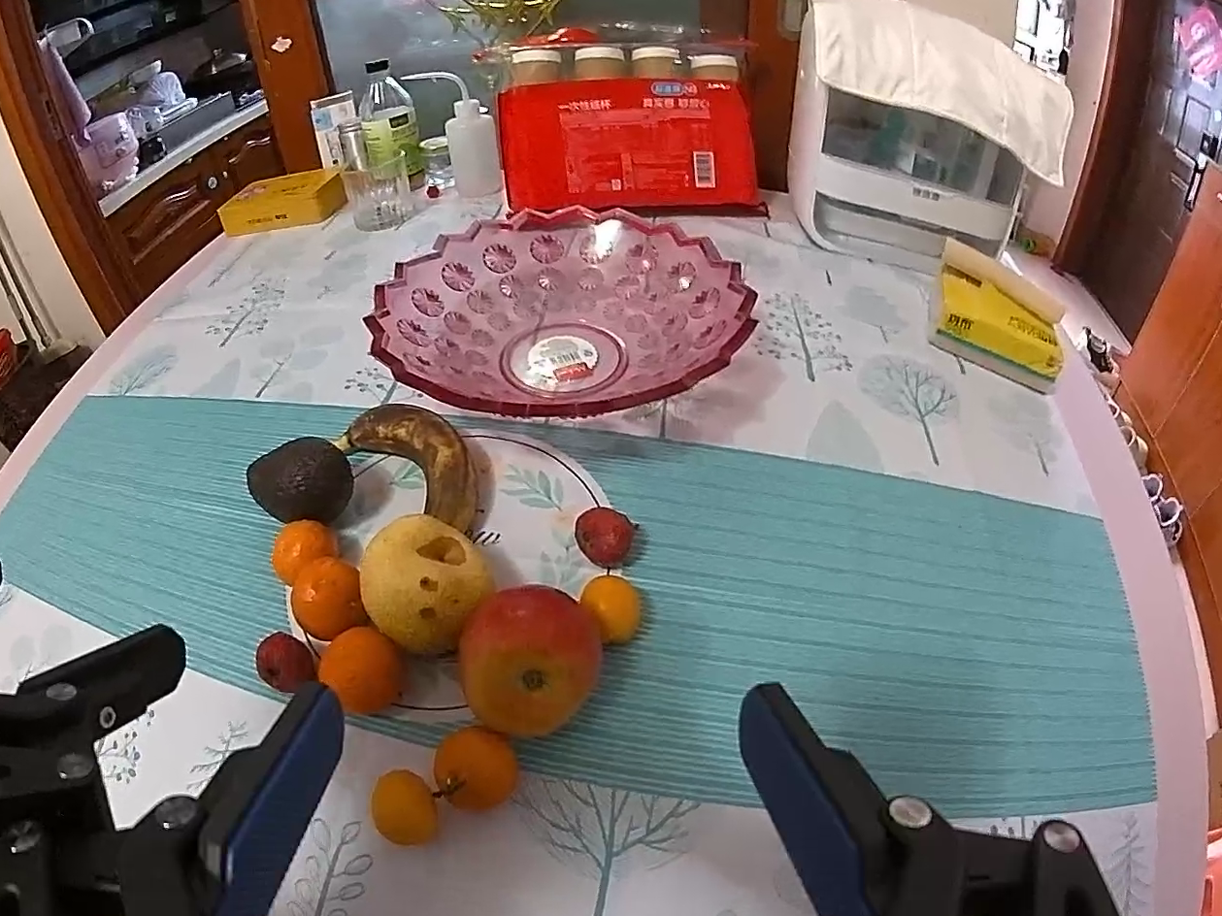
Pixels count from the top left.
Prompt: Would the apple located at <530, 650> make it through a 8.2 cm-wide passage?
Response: Yes.

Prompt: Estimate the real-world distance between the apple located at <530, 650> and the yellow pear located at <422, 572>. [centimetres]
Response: 6.5

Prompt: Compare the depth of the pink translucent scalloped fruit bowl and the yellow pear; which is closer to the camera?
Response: yellow pear

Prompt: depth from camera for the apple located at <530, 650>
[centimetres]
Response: 24.6

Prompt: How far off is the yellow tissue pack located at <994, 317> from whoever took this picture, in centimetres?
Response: 38.5

